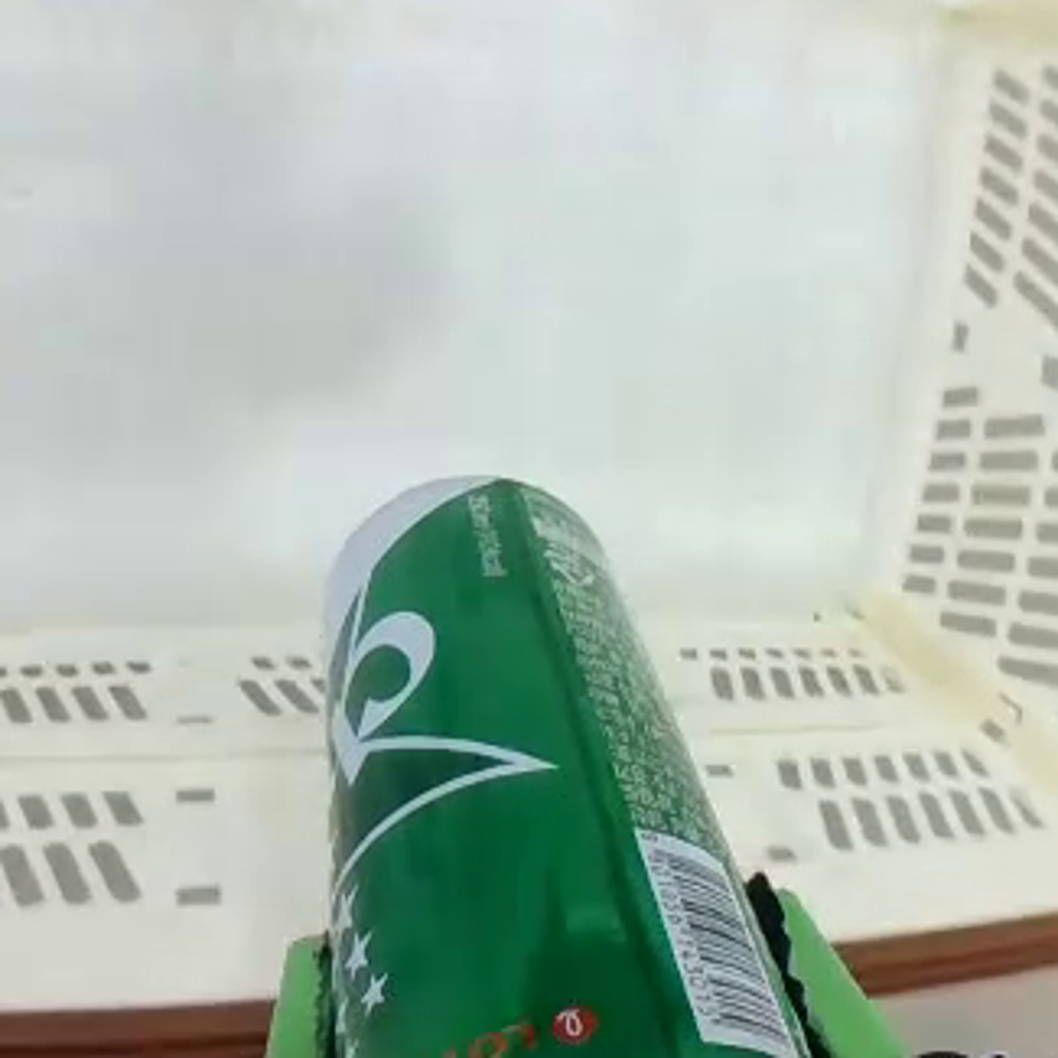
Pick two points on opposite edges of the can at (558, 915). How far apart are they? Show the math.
True size ≈ 5.1 cm
Opposite edges: (331, 968), (737, 874)
Size in the image = √((737 − 331)² + (968 − 874)²) = 417 px
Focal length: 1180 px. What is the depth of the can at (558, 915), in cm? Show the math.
Depth = focal length × true size / size in the image = 1180 × 5.1 / 417 = 14.4 cm
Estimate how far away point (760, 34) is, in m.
0.352
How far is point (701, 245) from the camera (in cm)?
38.1
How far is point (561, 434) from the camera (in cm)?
39.9
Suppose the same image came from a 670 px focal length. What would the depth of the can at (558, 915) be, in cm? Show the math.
Depth = focal length × true size / size in the image = 670 × 5.1 / 417 = 8.2 cm
